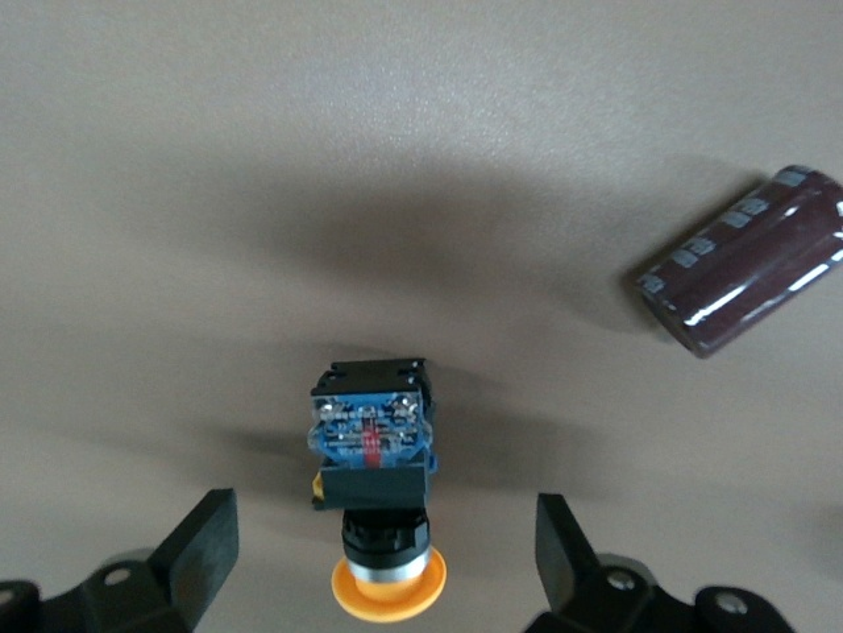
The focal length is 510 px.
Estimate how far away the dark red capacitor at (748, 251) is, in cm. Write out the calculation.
Physical size ≈ 2.9 cm
Opposite edges: (722, 215), (784, 301)
Size in pixels = sqrt((784 - 722)^2 + (301 - 215)^2) = 106 px
Depth = focal length * physical size / size in pixels = 510 * 2.9 / 106 = 14.0 cm
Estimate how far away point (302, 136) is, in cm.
15.4
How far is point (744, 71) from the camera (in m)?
0.143
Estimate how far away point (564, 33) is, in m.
0.143
